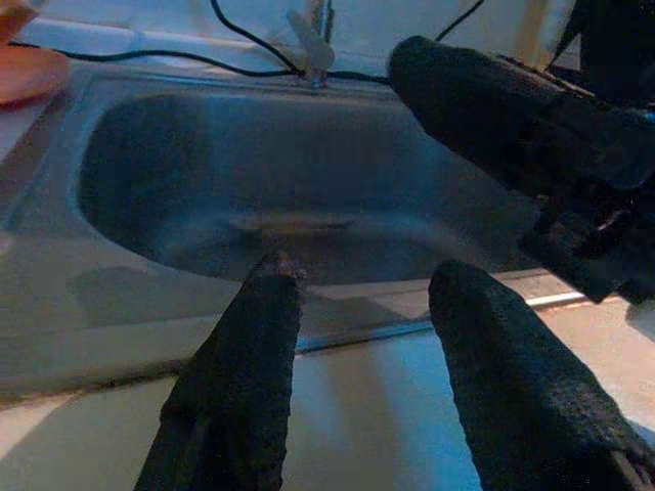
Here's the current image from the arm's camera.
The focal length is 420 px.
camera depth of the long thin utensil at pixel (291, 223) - 51.3 cm
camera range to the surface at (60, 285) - 13.9 cm
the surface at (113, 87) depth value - 37.1 cm
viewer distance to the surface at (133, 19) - 44.1 cm
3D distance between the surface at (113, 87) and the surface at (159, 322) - 33.2 cm
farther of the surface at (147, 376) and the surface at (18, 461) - the surface at (147, 376)
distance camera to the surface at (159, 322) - 12.7 cm
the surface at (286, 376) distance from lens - 7.4 cm
